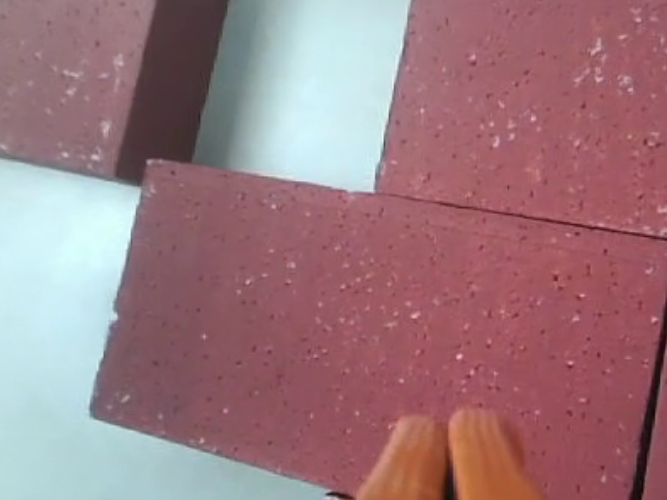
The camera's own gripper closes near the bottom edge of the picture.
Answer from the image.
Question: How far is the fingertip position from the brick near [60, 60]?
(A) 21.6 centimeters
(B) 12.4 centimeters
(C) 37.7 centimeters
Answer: (C) 37.7 centimeters

